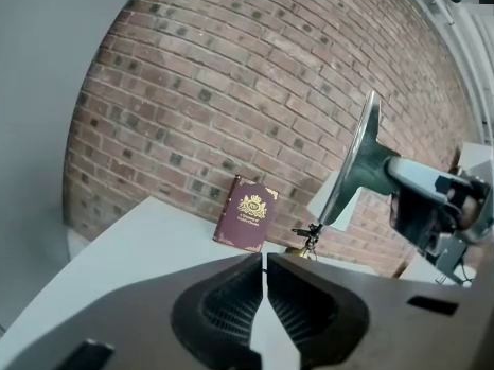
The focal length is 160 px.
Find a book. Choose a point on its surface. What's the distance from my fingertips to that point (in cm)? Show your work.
Where the fingertips would meet: pixel (272, 245), depth ~ 11.0 cm
Book: pixel (246, 215), depth ~ 50.1 cm
Forward = object depth - fingertip depth = 50.1 - 11.0 = 39.1 cm
Right of the fingertips ~ -5.5 cm
Down from the fingertips ~ 8.5 cm
Distance = sqrt(forward**2 + right**2 + down**2) = sqrt(39.1**2 + (-5.5)**2 + 8.5**2) = 40.4 cm
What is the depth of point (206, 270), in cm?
7.4
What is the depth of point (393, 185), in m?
0.164
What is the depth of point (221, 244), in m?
0.475
